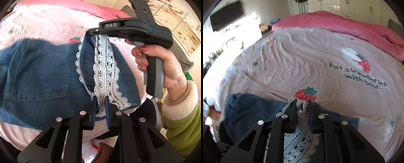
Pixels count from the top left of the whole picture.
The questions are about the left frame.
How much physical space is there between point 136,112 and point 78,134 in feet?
0.95

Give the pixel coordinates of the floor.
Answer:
[88,149]

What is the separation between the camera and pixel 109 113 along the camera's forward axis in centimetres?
8.1

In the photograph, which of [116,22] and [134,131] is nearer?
[134,131]

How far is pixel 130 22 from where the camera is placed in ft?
0.27

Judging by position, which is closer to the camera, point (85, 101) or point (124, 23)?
point (124, 23)

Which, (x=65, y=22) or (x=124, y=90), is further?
(x=65, y=22)

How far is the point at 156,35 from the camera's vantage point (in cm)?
7.6

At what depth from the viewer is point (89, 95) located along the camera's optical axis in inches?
5.57

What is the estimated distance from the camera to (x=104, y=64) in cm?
13.9

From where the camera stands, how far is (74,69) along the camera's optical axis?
0.506 feet

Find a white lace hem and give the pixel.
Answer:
(106,70)

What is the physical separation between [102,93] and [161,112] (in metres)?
0.89

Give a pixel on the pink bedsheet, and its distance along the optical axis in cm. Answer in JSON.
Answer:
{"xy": [50, 25], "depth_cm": 20.7}

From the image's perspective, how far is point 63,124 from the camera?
0.205 feet

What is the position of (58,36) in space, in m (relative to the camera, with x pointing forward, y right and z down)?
(0.202, -0.139, -0.146)

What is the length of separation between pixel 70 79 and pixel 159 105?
0.92m

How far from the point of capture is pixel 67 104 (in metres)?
0.11

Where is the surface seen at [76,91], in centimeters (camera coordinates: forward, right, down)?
(13.3, -4.2, 2.0)

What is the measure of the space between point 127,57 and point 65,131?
35.5 centimetres
